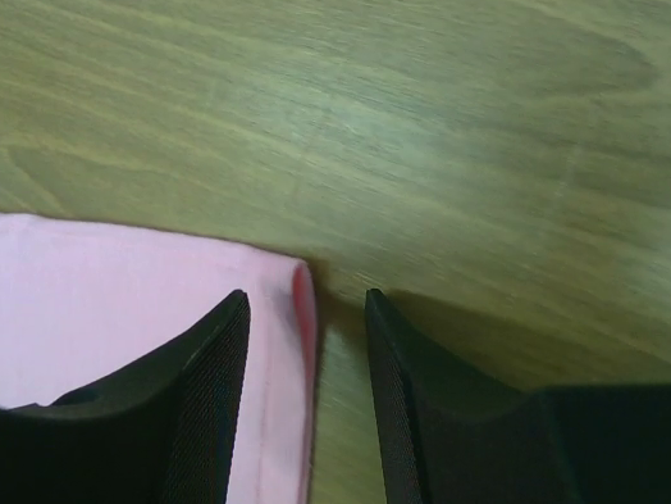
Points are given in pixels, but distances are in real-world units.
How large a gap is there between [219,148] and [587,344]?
128mm

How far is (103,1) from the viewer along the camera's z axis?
7.61 inches

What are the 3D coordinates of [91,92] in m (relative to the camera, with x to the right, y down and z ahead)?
(-0.100, -0.065, 0.201)

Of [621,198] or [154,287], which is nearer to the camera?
[621,198]

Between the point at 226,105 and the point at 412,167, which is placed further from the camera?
the point at 226,105

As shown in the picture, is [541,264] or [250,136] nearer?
[541,264]

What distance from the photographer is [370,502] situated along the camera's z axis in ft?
0.533

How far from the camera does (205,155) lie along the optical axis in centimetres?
17.8

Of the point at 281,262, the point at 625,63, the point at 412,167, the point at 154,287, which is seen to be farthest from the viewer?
the point at 154,287

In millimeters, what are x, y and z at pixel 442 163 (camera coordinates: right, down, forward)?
(30, -25, 141)

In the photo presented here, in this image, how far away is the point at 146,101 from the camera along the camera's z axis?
0.617ft

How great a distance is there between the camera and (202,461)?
0.298 feet

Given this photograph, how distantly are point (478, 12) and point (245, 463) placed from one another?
0.537 ft

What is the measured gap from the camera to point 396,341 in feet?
0.340

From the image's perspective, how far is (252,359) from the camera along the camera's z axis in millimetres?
176

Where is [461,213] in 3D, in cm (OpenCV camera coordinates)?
(3.5, -1.1, 14.0)

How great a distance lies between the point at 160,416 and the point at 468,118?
0.353 feet

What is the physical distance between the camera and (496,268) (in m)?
0.138

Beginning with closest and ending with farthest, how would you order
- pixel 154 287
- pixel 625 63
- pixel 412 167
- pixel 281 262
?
pixel 625 63 → pixel 412 167 → pixel 281 262 → pixel 154 287

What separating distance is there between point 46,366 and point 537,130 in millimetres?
227

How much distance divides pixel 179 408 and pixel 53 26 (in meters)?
0.201

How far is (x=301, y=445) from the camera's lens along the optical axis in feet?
0.560

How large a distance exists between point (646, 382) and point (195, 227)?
14.5 cm
